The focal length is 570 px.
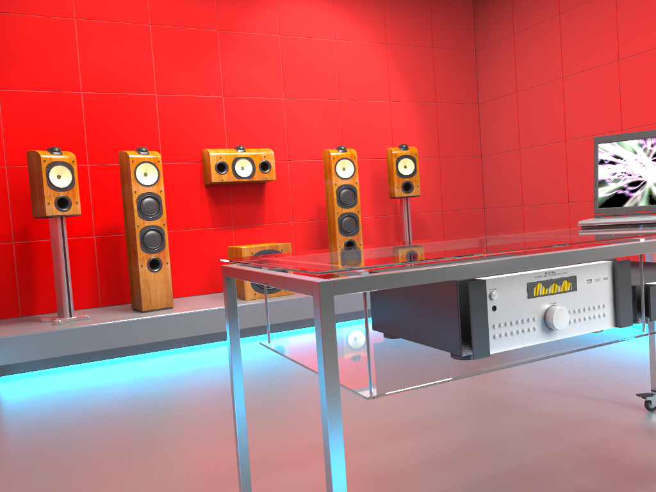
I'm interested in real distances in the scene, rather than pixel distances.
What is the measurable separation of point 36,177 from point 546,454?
3.08 metres

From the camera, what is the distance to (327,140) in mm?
4743

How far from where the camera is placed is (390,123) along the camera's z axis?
5011 millimetres

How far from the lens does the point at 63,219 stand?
3431 mm

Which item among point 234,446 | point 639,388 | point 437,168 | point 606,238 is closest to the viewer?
point 606,238

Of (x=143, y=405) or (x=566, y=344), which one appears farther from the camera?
(x=143, y=405)

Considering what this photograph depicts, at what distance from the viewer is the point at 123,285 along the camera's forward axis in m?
4.06

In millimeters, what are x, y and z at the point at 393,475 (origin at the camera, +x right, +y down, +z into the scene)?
(193, 676, 1672)

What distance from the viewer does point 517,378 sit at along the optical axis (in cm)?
253

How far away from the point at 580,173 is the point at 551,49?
1.05m

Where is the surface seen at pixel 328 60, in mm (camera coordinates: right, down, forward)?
(8, -1548, 4742)

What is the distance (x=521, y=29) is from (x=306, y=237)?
2575 millimetres

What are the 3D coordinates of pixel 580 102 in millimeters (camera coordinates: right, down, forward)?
(1958, -1112, 4412)

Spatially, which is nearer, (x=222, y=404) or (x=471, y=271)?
(x=471, y=271)

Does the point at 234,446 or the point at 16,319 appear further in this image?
the point at 16,319

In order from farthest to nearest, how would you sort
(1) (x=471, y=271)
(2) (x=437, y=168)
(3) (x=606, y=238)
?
(2) (x=437, y=168) → (3) (x=606, y=238) → (1) (x=471, y=271)

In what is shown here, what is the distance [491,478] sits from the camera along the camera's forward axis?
1.62 meters

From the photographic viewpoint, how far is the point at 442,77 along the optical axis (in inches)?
207

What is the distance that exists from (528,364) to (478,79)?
11.4 ft

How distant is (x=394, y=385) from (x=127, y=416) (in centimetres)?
177

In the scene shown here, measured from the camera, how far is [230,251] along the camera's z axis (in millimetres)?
4043

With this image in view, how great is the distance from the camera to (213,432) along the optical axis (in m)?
2.12

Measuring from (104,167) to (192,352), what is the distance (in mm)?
1494
